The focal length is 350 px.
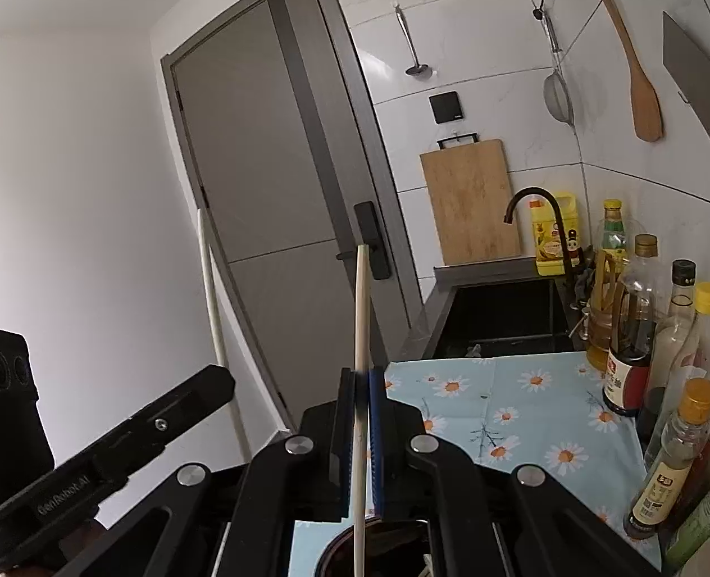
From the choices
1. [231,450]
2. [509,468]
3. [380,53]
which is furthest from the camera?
[231,450]

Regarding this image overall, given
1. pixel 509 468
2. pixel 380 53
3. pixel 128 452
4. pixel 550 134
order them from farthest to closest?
pixel 380 53 → pixel 550 134 → pixel 509 468 → pixel 128 452

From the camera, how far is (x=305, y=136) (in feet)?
3.729

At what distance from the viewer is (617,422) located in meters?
0.363

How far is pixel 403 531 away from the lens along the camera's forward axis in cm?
21.3

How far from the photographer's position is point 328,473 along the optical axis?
0.240 feet

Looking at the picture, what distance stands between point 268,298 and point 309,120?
782mm

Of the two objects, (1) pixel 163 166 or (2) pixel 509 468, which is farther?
(1) pixel 163 166

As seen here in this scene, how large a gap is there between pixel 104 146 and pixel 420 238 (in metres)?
1.324

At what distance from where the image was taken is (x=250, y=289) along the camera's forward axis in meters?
1.528

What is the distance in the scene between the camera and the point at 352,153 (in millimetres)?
1095

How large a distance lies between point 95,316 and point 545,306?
155.9cm

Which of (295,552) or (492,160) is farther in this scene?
(492,160)

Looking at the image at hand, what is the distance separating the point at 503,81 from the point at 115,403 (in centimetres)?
174.2

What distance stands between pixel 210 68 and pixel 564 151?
137.5 cm

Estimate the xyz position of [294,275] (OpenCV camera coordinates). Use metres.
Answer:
(-0.249, -0.053, 1.400)

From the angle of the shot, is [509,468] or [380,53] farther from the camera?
[380,53]

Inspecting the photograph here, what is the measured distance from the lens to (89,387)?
38.23 inches

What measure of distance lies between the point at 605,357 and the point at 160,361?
1508 millimetres

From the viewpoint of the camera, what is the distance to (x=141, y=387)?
1.181 metres

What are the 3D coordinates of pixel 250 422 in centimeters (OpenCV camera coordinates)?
(-55.4, 71.0, 167.6)

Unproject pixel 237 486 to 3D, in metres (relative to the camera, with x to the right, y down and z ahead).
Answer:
(-0.028, 0.047, 0.069)

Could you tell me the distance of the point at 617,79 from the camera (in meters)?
0.362
